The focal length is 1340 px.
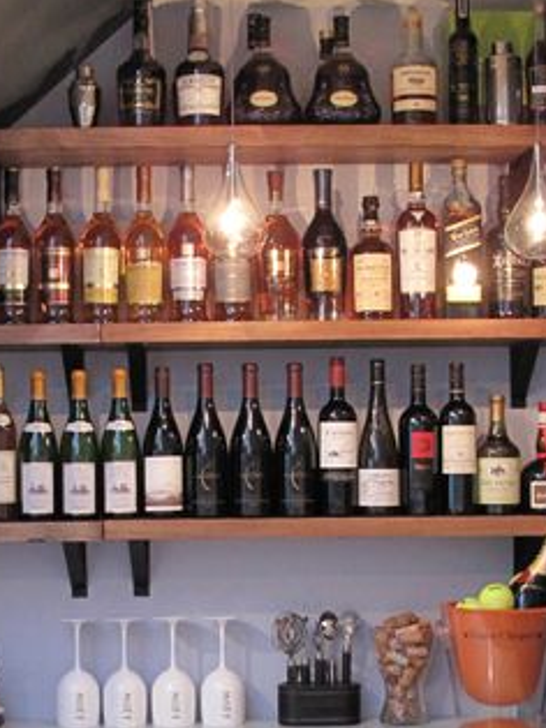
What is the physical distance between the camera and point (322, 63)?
2763 millimetres

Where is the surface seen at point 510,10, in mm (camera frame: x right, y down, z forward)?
(475, -706, 2830)

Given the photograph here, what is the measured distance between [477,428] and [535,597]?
1.33ft

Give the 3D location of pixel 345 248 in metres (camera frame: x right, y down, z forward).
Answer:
(0.15, -0.23, 2.77)

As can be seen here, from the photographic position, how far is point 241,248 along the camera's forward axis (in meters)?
2.42

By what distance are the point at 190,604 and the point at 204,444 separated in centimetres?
34

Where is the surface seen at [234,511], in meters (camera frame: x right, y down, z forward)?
(-0.08, 0.30, 2.67)

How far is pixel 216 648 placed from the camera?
9.00ft

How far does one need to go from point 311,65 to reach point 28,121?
60cm

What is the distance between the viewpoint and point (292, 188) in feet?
9.27

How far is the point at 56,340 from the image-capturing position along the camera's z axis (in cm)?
250

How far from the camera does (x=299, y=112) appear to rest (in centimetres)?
278

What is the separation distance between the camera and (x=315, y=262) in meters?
2.66

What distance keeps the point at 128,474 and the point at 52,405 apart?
1.01 ft

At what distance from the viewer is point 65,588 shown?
2736 millimetres

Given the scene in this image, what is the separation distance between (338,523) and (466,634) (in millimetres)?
315

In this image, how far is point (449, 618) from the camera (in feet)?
8.31

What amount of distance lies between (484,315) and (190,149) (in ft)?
2.17
